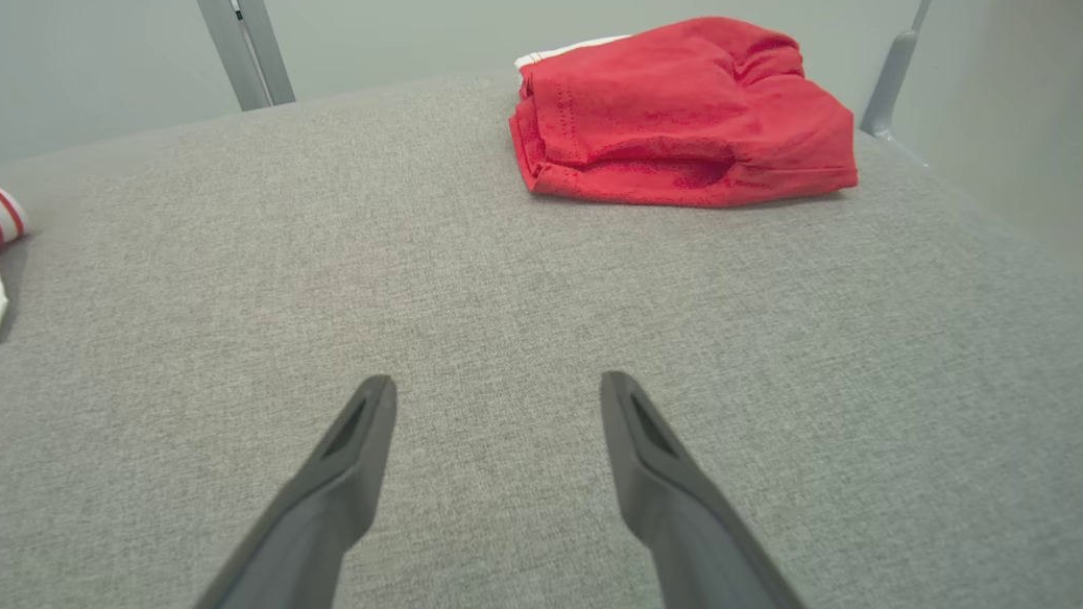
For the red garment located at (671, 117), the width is six inches.
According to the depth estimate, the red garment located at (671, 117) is ten inches from the camera.
